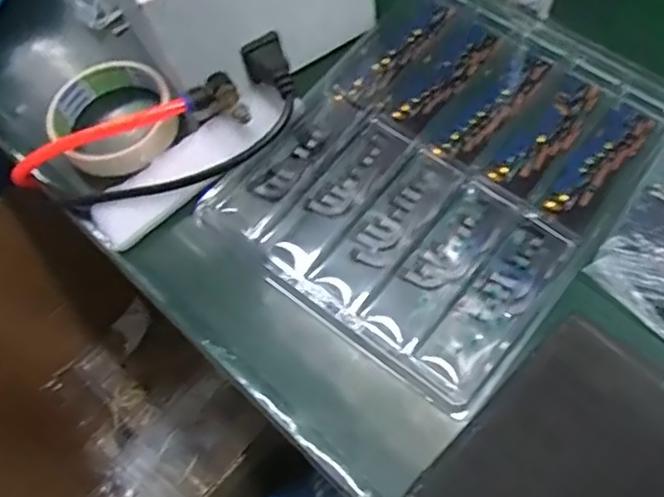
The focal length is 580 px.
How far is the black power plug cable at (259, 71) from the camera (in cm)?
38.5
